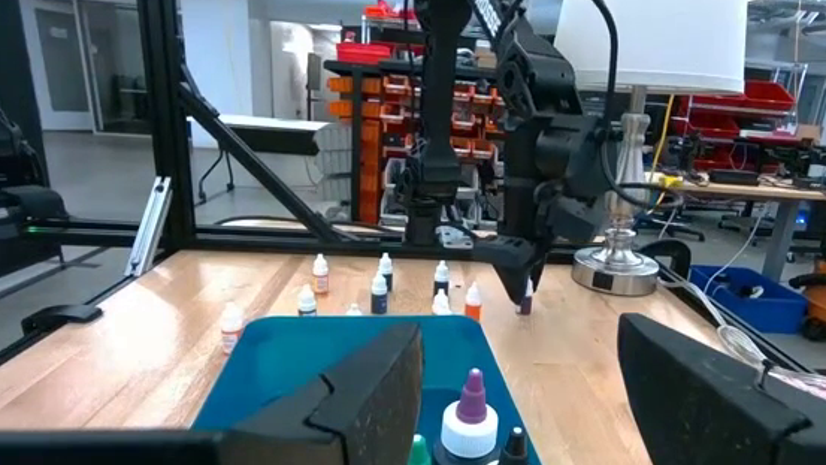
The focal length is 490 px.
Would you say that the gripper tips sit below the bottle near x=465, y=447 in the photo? no
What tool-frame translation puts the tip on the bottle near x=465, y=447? 1.5 cm to the left, 11.3 cm down, 8.5 cm forward
